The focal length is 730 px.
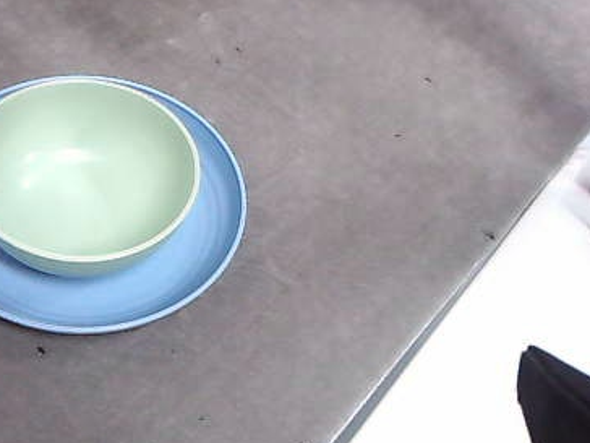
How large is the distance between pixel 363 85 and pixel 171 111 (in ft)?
0.638

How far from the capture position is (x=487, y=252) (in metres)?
0.537

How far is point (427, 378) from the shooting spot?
473 millimetres

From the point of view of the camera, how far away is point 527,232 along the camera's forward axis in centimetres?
56.6

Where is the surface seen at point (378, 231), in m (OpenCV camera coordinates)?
(0.059, 0.007, 0.524)

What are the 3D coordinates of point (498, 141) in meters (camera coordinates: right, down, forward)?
(0.165, -0.065, 0.610)

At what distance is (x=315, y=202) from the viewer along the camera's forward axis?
1.725ft

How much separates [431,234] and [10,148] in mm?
296

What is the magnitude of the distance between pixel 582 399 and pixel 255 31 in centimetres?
55.6

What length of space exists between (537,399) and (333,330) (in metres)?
0.355

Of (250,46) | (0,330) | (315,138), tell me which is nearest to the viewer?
(0,330)

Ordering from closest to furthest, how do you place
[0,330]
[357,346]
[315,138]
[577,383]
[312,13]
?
[577,383]
[0,330]
[357,346]
[315,138]
[312,13]

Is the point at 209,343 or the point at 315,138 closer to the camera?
the point at 209,343

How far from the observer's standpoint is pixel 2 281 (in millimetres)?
429

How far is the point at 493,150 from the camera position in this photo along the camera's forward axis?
0.603 metres

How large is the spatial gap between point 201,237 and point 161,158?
0.060 meters

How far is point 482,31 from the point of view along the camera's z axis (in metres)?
0.697

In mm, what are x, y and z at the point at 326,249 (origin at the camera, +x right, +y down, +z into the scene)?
(21, 19, 504)

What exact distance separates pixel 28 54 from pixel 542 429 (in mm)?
518

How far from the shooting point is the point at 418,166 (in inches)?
22.49

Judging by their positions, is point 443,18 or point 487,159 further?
point 443,18

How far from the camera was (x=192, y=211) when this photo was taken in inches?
19.15
